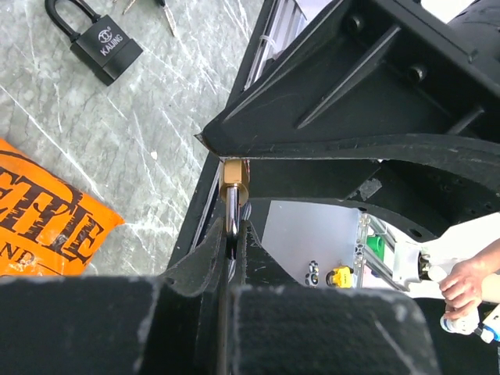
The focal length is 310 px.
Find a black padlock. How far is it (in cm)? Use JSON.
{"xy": [103, 47], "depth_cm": 29.9}
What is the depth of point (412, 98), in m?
0.11
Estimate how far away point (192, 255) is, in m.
0.10
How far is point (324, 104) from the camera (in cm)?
11.0
